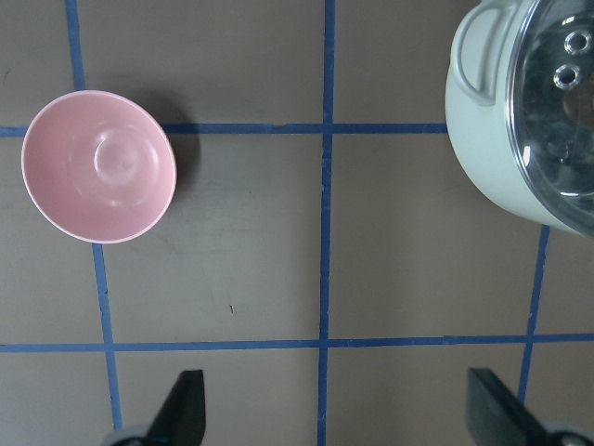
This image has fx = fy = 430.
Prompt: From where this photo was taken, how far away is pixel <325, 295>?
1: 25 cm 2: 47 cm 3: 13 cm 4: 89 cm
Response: 2: 47 cm

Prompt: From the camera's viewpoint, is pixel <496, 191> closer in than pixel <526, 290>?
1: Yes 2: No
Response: 1: Yes

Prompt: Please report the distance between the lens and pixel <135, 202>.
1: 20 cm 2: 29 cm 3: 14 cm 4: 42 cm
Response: 4: 42 cm

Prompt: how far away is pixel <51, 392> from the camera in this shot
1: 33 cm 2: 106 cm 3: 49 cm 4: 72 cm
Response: 3: 49 cm

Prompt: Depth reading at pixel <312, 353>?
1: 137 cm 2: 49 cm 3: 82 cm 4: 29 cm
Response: 2: 49 cm

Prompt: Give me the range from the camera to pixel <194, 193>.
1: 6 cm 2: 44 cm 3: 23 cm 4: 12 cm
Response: 2: 44 cm

